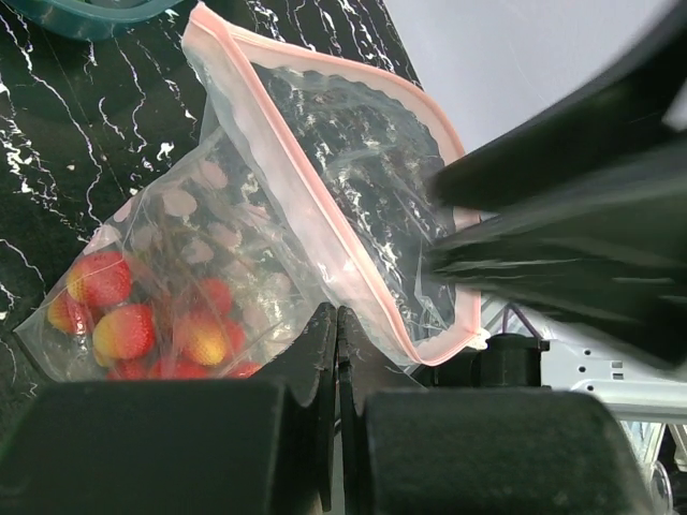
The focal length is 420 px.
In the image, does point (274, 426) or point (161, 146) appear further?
point (161, 146)

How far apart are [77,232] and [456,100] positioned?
0.602 metres

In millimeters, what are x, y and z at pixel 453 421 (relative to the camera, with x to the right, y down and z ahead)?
(9, 13, 33)

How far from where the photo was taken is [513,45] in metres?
0.622

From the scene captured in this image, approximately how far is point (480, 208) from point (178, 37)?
1.293 feet

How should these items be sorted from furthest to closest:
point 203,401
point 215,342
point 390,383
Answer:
point 215,342, point 390,383, point 203,401

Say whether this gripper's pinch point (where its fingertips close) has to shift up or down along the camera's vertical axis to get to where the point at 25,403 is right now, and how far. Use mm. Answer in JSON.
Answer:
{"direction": "down", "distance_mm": 80}

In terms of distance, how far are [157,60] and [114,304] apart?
260 millimetres

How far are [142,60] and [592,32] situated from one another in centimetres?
56.4

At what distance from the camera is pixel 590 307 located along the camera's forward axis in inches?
4.21

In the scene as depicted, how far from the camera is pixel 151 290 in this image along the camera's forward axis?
0.934ft

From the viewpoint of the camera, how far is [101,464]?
0.100ft

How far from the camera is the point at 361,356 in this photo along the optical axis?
0.315 feet

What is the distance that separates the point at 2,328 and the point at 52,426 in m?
0.337

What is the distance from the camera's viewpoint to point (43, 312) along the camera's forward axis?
0.305 m

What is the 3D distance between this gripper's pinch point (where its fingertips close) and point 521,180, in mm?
98

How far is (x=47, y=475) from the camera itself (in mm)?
30

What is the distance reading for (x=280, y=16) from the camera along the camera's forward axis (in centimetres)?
52.5

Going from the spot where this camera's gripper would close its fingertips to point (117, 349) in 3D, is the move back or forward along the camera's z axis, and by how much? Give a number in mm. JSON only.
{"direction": "forward", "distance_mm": 129}

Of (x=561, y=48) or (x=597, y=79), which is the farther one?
(x=561, y=48)

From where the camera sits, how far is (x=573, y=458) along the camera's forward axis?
0.031 m

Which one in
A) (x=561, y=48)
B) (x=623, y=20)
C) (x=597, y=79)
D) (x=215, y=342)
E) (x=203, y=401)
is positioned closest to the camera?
(x=203, y=401)

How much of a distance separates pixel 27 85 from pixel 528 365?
1.740 ft

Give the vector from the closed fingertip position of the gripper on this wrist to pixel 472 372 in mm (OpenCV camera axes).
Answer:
(152, 112, 342)

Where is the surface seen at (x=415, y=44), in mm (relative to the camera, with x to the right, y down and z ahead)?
(119, -365, 699)

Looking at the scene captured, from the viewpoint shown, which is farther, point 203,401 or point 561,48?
point 561,48

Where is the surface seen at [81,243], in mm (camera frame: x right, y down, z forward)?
(-210, -15, 330)
